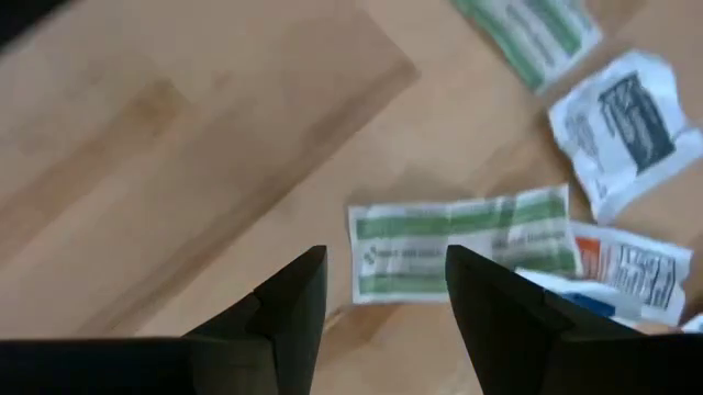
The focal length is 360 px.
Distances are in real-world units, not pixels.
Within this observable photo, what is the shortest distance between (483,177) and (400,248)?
0.041 metres

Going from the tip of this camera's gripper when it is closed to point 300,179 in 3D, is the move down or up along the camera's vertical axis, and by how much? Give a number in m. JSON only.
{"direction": "up", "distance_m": 0.025}

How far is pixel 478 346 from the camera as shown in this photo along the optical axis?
0.276 feet

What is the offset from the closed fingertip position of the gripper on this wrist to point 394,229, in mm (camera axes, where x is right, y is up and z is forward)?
(2, 7, 13)

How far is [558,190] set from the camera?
0.131m

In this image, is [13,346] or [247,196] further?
[247,196]

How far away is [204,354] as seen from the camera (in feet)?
0.121

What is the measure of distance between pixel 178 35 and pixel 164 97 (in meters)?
0.021

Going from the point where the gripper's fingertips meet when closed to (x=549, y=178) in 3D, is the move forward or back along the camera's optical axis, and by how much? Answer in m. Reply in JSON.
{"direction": "forward", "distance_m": 0.023}

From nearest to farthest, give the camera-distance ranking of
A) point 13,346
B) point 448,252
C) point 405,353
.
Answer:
1. point 13,346
2. point 448,252
3. point 405,353

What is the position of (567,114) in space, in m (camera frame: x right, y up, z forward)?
(0.077, 0.030, 0.131)

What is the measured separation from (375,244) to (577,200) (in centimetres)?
7.9

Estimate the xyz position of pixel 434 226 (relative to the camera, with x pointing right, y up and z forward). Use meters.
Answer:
(0.026, -0.010, 0.124)

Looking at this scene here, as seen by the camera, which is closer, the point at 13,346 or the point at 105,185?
the point at 13,346

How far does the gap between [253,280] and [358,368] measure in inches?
1.85

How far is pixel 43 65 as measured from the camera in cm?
11.2

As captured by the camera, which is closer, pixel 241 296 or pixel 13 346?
pixel 13 346

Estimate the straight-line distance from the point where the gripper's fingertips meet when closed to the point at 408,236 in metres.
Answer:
0.016

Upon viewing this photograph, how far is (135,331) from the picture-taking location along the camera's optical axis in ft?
0.372

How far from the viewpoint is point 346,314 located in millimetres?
122

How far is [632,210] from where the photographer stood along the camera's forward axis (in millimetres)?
136

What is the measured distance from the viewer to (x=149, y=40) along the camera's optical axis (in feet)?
0.381

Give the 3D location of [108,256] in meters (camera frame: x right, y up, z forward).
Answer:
(-0.080, -0.019, 0.113)

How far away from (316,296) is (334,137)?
5.7 centimetres

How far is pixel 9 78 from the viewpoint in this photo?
0.111 meters

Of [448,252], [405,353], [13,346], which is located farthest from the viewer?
[405,353]

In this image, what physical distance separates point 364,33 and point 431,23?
0.025 meters
